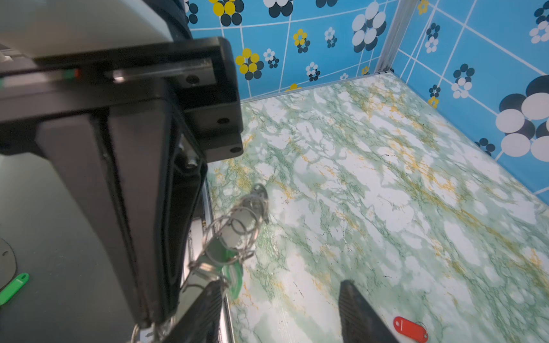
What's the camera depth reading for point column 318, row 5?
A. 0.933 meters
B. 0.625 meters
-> B.
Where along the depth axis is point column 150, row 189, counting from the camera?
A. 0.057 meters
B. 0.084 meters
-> B.
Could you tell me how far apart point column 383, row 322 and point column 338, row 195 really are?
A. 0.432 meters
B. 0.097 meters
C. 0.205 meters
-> A.
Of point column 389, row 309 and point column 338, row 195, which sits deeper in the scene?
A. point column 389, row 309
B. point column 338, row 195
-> B.
